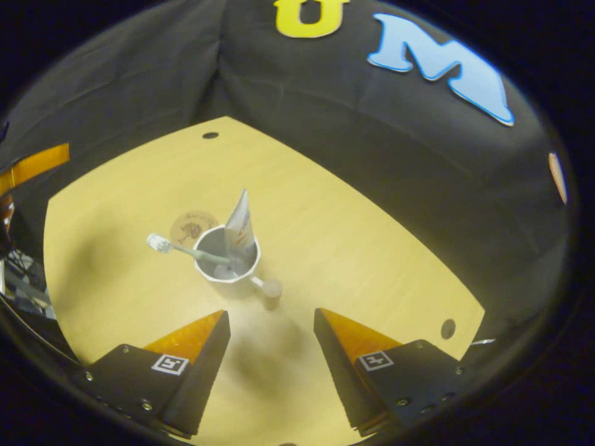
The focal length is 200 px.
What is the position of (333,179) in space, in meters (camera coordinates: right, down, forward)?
(0.088, -0.120, 0.481)

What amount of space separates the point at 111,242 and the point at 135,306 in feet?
0.516

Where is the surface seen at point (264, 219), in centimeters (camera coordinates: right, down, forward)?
(-5.8, -0.8, 36.9)

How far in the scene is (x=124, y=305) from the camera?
0.670 feet

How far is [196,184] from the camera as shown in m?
0.392

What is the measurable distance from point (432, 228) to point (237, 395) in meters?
0.615

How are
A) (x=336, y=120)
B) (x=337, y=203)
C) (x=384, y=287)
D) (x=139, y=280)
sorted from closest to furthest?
(x=139, y=280), (x=384, y=287), (x=337, y=203), (x=336, y=120)

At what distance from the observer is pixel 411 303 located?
303 mm

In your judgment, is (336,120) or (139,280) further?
(336,120)

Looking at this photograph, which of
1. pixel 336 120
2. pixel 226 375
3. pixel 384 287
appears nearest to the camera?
pixel 226 375

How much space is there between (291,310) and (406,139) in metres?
0.528

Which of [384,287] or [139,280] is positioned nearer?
[139,280]

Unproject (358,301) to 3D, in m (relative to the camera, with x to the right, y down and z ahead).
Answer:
(0.103, 0.138, 0.298)

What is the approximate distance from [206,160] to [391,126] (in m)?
0.494

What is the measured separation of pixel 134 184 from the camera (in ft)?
1.183

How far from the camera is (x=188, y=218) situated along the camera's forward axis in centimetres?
33.4

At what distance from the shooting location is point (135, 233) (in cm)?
28.8

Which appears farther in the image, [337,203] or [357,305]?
[337,203]

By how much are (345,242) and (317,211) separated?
0.090 metres

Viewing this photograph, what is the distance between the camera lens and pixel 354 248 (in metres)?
0.362

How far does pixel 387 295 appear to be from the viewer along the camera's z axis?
312 millimetres

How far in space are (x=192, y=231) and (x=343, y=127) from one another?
0.525 metres

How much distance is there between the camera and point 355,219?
1.343 ft
